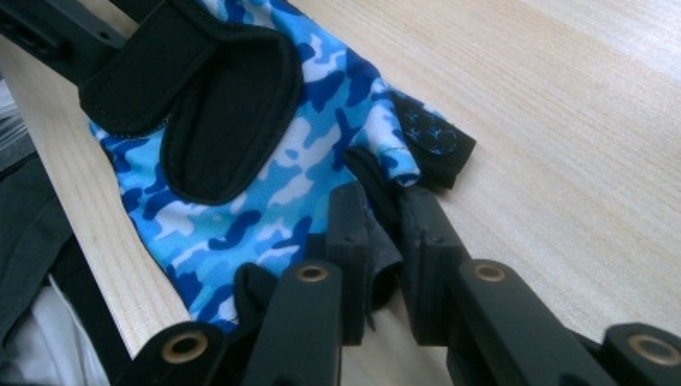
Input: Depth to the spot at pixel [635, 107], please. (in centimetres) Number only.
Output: 12.1
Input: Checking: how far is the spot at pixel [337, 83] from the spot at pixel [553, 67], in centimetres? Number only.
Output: 9.2
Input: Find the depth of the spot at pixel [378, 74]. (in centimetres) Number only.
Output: 8.6
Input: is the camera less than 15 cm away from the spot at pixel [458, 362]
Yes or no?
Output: Yes
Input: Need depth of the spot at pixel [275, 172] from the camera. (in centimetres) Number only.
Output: 9.2
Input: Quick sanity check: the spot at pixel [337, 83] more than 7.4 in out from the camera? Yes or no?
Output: No
